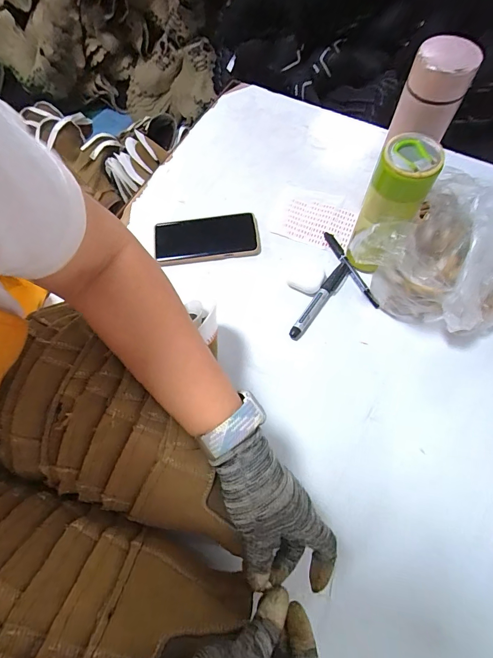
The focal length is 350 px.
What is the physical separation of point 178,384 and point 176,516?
0.13 metres

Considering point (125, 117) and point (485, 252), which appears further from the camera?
point (125, 117)

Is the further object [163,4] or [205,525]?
[163,4]

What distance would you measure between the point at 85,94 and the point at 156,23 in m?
0.53

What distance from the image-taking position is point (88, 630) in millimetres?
261

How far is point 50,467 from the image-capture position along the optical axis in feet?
1.05

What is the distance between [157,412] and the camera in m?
0.32

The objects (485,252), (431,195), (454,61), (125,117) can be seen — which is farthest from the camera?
(125,117)

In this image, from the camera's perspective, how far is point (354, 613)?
0.38m

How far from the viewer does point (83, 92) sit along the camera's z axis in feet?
6.29

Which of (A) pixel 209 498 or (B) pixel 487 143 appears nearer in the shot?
(A) pixel 209 498

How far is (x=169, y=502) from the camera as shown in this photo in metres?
0.32

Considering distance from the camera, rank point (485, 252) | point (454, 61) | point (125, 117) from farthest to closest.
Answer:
point (125, 117) → point (485, 252) → point (454, 61)

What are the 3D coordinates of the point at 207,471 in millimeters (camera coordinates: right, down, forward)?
(-35, 129, 318)

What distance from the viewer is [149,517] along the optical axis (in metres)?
0.32

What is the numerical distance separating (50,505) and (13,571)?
59 mm

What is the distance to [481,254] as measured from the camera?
43.4 cm

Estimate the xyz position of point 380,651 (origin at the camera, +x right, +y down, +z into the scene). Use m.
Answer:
(0.139, 0.333, 0.363)

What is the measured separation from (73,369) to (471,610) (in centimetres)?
48.6

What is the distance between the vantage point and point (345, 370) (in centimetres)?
47.6

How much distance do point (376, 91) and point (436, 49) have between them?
35.04 inches

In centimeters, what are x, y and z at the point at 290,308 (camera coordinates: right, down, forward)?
(6.3, -2.9, 50.3)

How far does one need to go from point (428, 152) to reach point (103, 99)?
2.16 m
